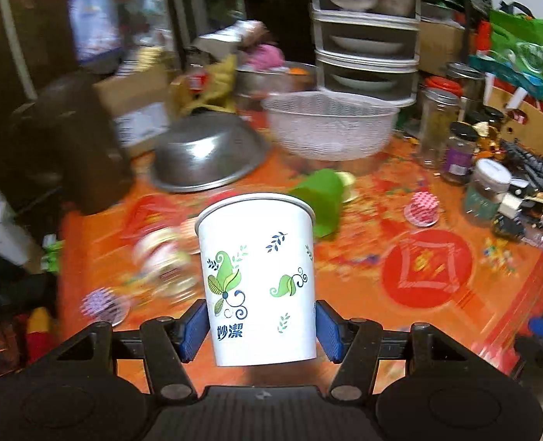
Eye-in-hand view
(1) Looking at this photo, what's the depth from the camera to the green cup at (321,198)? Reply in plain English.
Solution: About 33.4 cm.
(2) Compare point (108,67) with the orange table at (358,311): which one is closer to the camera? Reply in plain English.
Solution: The orange table at (358,311) is closer to the camera.
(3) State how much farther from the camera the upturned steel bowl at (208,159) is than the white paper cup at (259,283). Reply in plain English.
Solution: Just about 35.5 cm.
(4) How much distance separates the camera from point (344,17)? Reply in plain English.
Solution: Somewhere near 44.1 cm.
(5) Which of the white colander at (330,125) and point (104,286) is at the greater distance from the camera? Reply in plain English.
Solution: My answer is the white colander at (330,125).
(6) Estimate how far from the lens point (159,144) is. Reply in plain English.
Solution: Depth: 50.1 cm.
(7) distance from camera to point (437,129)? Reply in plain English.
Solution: Estimated at 42.5 cm.
